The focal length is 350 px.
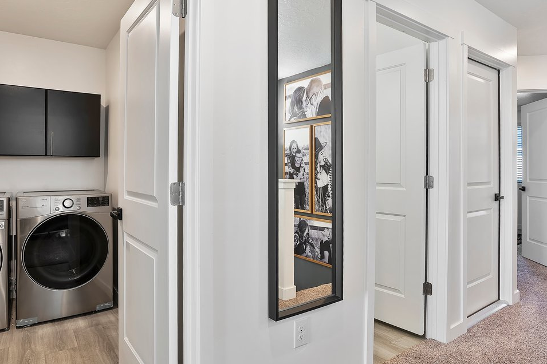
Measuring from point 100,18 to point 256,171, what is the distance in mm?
2176

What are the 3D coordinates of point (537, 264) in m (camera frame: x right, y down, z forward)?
(3.26, 1.02, 4.50)

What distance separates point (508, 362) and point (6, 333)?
3332mm

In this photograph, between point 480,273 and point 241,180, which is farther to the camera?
point 480,273

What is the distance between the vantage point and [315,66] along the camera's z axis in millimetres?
1577

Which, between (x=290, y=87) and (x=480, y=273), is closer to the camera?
(x=290, y=87)

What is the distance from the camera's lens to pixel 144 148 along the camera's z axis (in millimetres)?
1619

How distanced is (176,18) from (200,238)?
0.85m

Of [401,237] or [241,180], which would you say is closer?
[241,180]

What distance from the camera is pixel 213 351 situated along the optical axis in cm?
131

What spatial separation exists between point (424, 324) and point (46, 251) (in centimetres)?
282

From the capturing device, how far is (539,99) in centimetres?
474

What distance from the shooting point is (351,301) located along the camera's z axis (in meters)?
1.77

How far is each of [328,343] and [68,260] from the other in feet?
7.16

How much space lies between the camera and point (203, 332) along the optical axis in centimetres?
128

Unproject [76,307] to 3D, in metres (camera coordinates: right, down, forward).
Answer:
(-1.58, 1.01, 2.77)

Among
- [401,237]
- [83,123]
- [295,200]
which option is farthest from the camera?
[83,123]

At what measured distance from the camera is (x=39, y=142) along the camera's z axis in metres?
2.88

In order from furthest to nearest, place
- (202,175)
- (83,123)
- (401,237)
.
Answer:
1. (83,123)
2. (401,237)
3. (202,175)

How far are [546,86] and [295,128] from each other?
3855 millimetres

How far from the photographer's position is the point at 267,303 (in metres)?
1.46

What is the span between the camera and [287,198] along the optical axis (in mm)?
1503

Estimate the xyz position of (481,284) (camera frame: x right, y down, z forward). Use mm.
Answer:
(1625, 801, 2831)
